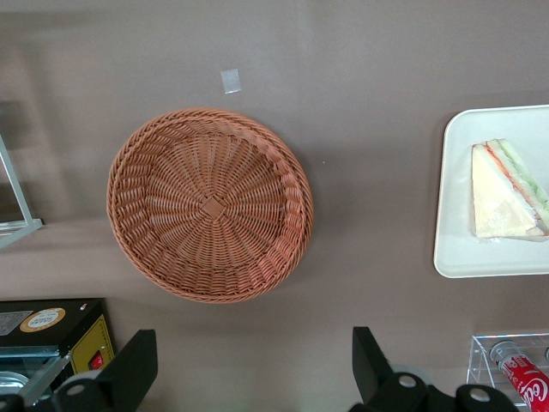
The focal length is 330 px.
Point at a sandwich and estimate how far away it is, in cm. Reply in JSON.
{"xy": [509, 201], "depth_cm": 43.4}
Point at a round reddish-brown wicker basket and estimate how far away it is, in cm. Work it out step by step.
Position in the image: (210, 201)
Edge pixels: (107, 205), (311, 205)
Apparent size = 311 - 107 = 204 px
True size ~ 29.2 cm
Depth = focal length * true size / apparent size = 330 * 29.2 / 204 = 47.2 cm
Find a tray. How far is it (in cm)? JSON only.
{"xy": [464, 255], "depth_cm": 53.5}
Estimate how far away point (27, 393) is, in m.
0.431
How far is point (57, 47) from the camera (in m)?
0.467
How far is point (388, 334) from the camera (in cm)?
59.3
